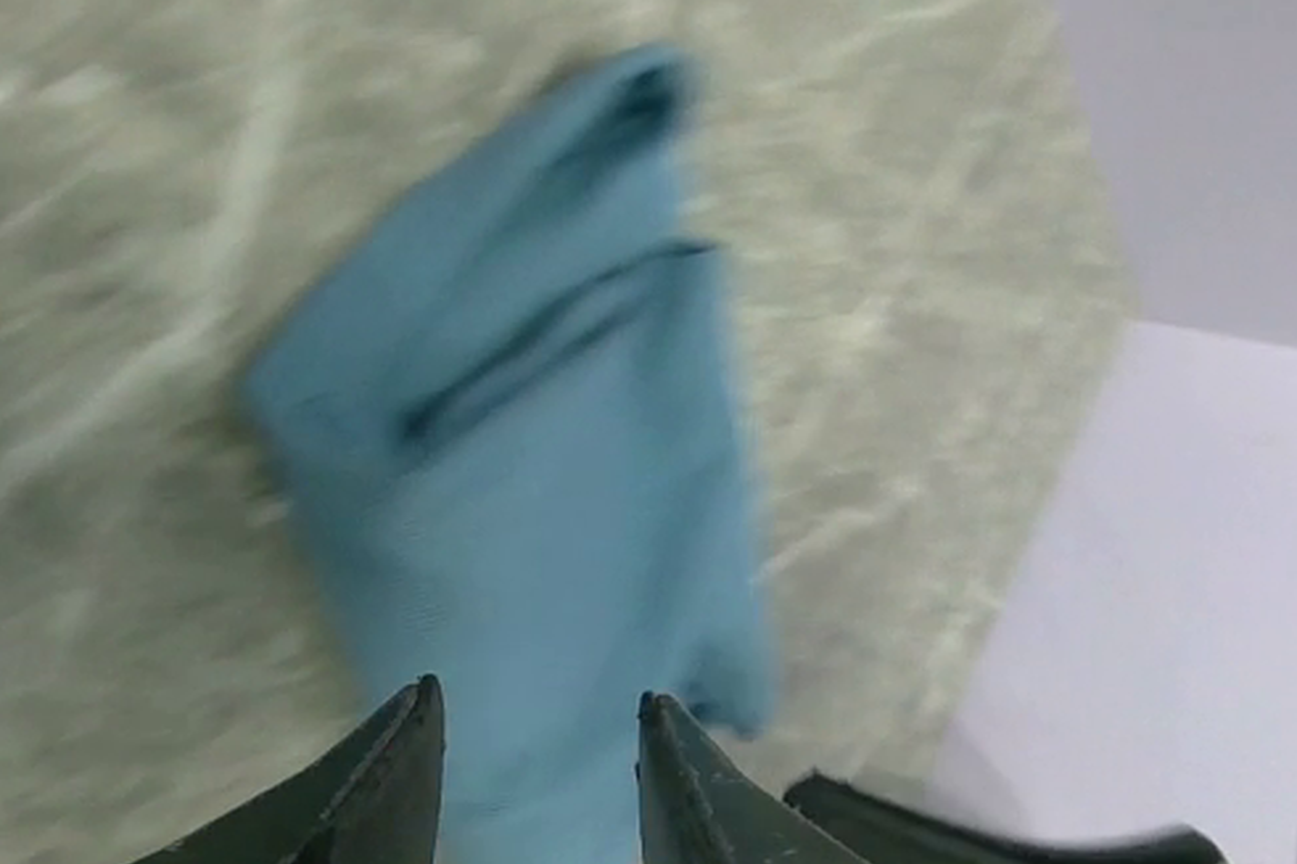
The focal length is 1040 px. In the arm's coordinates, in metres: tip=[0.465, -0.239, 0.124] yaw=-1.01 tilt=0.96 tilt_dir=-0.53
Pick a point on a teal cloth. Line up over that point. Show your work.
Teal cloth: at (492, 408)
Where the gripper would land: (152, 521)
Gap right in the image ≈ 0.067 m
Gap up in the image ≈ 0.013 m
Image right, in the arm's axes = (cos(yaw), sin(yaw)) = (cos(-1.01), sin(-1.01)) = (0.532, -0.847)
Image up, in the arm's axes = (-sin(yaw), cos(yaw)) = (0.847, 0.532)
Move = gap right × image right + gap up × image up = 0.067 × (0.532, -0.847) + 0.013 × (0.847, 0.532) = (0.047, -0.050) m
Target = tip + move = (0.465, -0.239) + (0.047, -0.050) = (0.512, -0.289) m
Length of the move = √(0.047² + (-0.050)²) = 0.069 m
Lined up to begin with (within 0.02 m)? 0.069 ≥ 0.02, so no
